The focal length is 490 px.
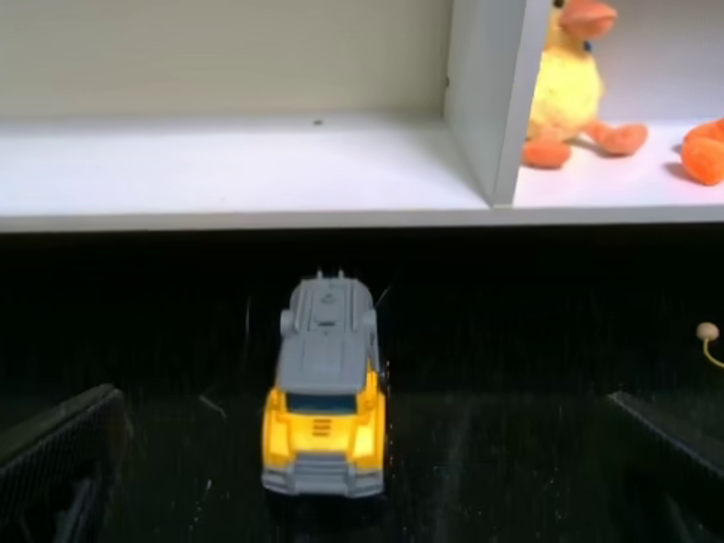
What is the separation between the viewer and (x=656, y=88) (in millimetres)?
412

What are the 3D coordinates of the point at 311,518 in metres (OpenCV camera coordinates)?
(-0.024, 0.118, 0.231)

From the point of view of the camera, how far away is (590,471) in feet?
0.846

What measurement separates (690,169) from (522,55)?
145 millimetres

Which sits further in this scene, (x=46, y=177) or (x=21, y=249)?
(x=21, y=249)

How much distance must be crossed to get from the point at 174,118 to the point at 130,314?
193mm

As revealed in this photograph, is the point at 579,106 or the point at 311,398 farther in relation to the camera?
the point at 579,106

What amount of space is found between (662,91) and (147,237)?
46.0 cm

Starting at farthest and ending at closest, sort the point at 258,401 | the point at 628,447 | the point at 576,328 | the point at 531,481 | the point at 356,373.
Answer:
the point at 576,328 → the point at 258,401 → the point at 531,481 → the point at 356,373 → the point at 628,447

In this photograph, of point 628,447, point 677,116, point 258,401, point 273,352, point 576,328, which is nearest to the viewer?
point 628,447

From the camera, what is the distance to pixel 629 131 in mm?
349

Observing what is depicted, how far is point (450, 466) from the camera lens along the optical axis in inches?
10.13

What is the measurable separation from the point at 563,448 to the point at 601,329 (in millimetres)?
113

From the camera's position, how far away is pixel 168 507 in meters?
0.232

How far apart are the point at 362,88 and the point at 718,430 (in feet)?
1.192

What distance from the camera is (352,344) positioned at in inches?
9.03

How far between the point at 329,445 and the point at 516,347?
0.169m

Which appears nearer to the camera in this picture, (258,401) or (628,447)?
(628,447)

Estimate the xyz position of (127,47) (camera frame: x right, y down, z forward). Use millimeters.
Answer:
(-208, -198, 417)

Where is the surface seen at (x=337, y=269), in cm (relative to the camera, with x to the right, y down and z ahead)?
(-2.1, -0.2, 40.5)

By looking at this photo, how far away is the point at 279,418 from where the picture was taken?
0.724 ft

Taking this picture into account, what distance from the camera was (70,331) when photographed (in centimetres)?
33.7

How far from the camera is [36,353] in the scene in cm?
31.9
